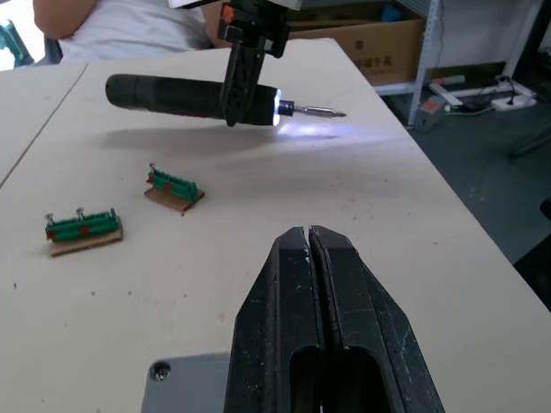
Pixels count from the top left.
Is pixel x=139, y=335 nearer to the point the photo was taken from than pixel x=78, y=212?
Yep.
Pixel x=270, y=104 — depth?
Looks like 32.2 cm.
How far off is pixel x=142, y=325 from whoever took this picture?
Maybe 20.0 cm.
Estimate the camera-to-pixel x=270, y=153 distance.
It's roughly 32.3 cm from the lens.
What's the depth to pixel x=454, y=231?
It's roughly 24.5 cm from the lens.
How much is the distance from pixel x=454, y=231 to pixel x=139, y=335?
~21.4 cm
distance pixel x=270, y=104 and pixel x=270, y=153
~4.5 cm
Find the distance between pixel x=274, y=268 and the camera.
That's 7.6 cm.
